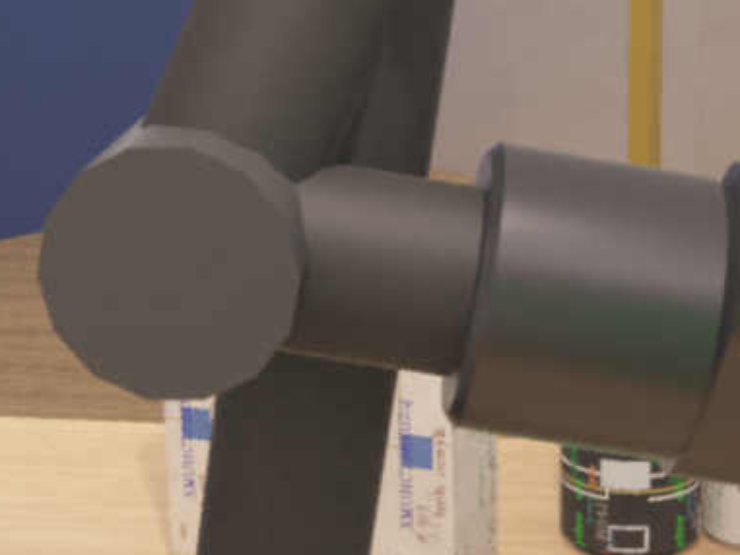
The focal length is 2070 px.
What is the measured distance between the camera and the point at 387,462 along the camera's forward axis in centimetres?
102.7

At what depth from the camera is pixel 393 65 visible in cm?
53.1

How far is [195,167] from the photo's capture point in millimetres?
491

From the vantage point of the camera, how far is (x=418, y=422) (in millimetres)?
1014

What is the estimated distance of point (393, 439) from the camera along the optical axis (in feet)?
3.352

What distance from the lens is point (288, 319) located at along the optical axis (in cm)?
49.8

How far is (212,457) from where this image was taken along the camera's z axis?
57.8 cm

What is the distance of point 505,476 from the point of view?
1216 millimetres

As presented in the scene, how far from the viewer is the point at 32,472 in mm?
1243
